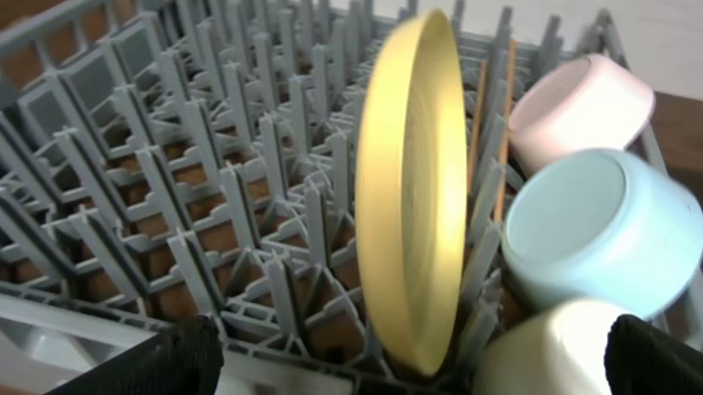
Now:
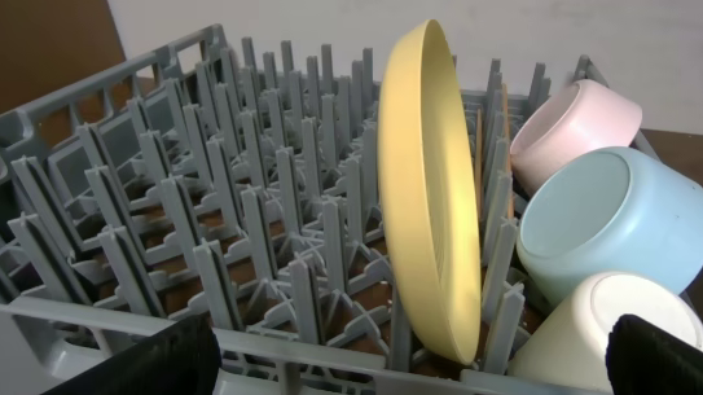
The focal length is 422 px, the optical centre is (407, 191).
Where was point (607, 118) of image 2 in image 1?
[614, 107]
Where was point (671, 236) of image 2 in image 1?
[655, 261]
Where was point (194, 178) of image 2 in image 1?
[177, 124]
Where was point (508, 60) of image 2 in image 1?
[520, 5]
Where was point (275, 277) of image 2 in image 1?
[257, 246]
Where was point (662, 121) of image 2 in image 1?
[676, 83]
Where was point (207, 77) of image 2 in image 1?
[190, 5]
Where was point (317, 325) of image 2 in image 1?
[296, 310]
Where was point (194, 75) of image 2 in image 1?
[175, 2]
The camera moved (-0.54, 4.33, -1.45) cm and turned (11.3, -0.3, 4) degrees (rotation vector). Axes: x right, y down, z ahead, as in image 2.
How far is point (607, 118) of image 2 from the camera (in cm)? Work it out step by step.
Same point in image 1: (614, 107)
Lens distortion: small
Without the rotation = (614, 107) rotated by (-11.3, 0.3, -4) degrees = (609, 177)
Disparity in y = 177 - 118 = 59 px
Pixels from centre = 177 - 191 = -14 px
Depth = (focal length × move down - pixels from centre × move ahead) / disparity = (422 × 4.33 - (-14) × (-1.45)) / 59 = (1827.26 - 20.3) / 59 = 1806.96 / 59 = 30.6 cm
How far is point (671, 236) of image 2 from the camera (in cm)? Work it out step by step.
Same point in image 1: (655, 261)
Lens distortion: small
Without the rotation = (655, 261) rotated by (-11.3, 0.3, -4) degrees = (678, 332)
Disparity in y = 332 - 236 = 96 px
Pixels from centre = 332 - 191 = 141 px
Depth = (focal length × move down - pixels from centre × move ahead) / disparity = (422 × 4.33 - 141 × (-1.45)) / 96 = (1827.26 - (-204.45)) / 96 = 2031.71 / 96 = 21.2 cm
